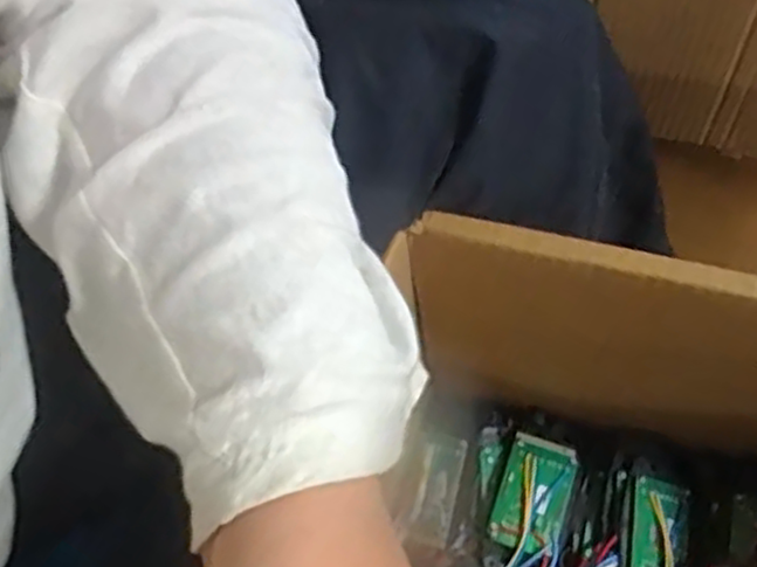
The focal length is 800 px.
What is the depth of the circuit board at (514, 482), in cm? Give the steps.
Edges: (546, 440), (513, 549)
Physical size: about 8.6 cm
Apparent size = sqrt((546 - 513)^2 + (549 - 440)^2) = 114 px
Distance = focal length * physical size / apparent size = 800 * 8.6 / 114 = 60.4 cm
